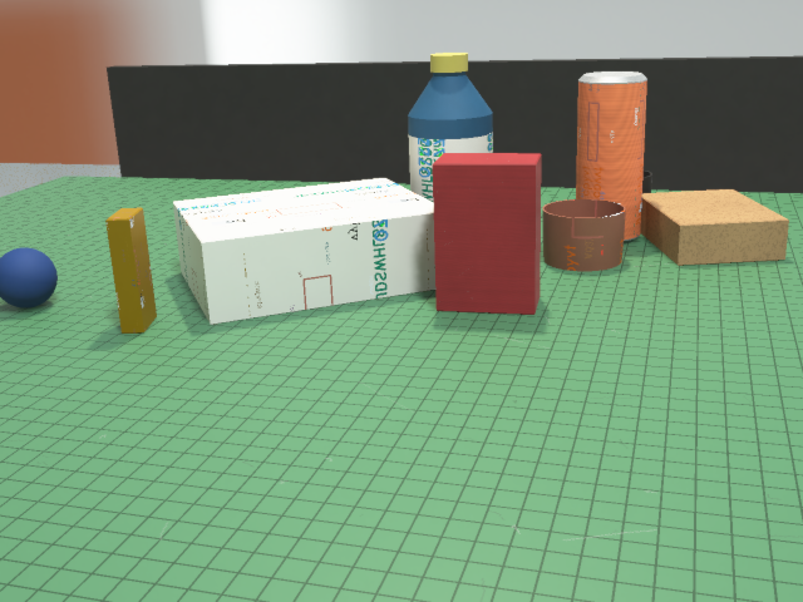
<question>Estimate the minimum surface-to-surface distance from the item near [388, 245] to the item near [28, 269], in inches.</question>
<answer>Roughly 3.6 inches.</answer>
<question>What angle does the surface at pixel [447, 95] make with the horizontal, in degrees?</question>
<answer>Roughly 55 deg.</answer>
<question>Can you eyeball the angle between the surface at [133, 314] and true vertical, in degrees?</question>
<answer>Roughly 0 deg.</answer>
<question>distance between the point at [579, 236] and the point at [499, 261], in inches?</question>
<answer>Roughly 4.3 inches.</answer>
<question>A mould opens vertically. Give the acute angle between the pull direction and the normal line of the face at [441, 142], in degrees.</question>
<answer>Roughly 89 deg.</answer>
